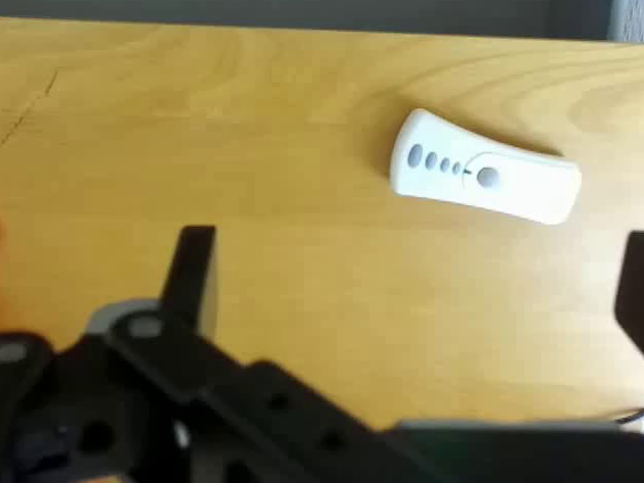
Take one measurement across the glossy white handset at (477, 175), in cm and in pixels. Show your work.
Real size ~ 13.8 cm
Edges: (394, 146), (571, 209)
Size in pixels = sqrt((571 - 394)**2 + (209 - 146)**2) = 188 px
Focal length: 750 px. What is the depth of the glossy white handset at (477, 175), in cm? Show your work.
Distance from the camera = focal length * real size / size in pixels = 750 * 13.8 / 188 = 55.1 cm
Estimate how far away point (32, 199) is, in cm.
56.0
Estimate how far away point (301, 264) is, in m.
0.571
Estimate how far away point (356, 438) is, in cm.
8.5
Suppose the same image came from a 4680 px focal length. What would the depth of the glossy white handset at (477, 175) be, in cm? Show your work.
Distance from the camera = focal length * real size / size in pixels = 4680 * 13.8 / 188 = 343.5 cm
